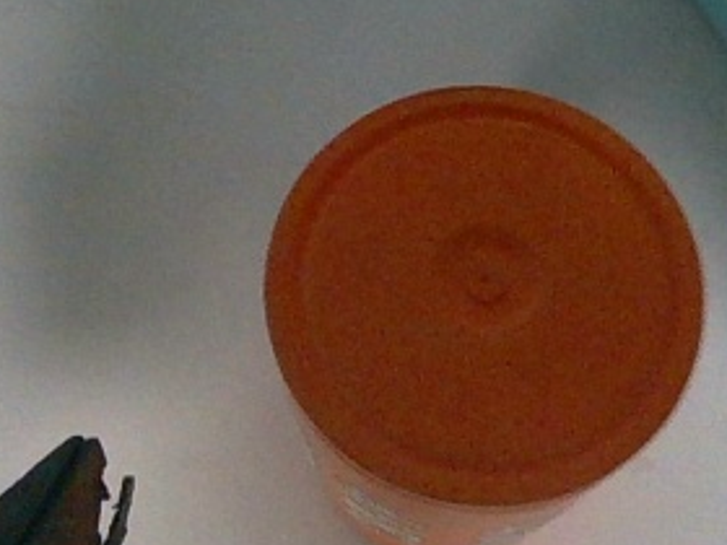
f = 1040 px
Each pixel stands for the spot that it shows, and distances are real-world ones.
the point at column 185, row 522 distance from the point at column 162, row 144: 2.8 in
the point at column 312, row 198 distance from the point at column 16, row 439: 3.7 in
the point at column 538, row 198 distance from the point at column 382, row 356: 1.0 in
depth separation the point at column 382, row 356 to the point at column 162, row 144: 3.7 in
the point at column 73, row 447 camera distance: 3.8 in
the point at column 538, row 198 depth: 4.3 in
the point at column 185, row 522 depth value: 6.9 in
